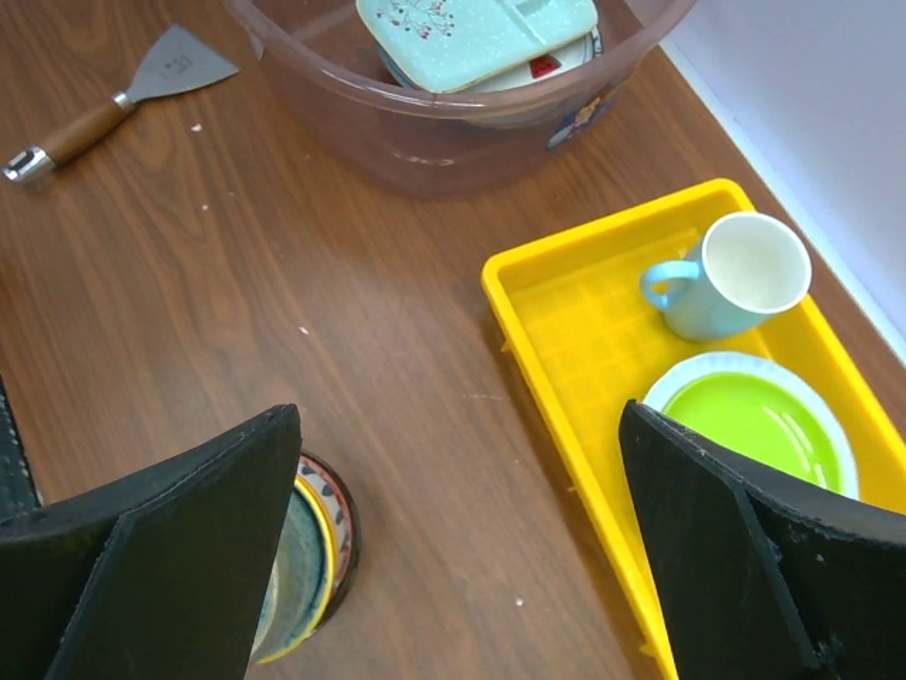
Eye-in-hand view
Q1. nearer the camera? the yellow tray at (589, 346) or the mug at (746, 272)
A1. the mug

Q2. What's the mug at (746, 272)'s width?
A2. about 7.4 centimeters

Q3. Report the point-to-point distance between the yellow tray at (589, 346) and the mug at (746, 272).
A3. about 13.5 centimeters

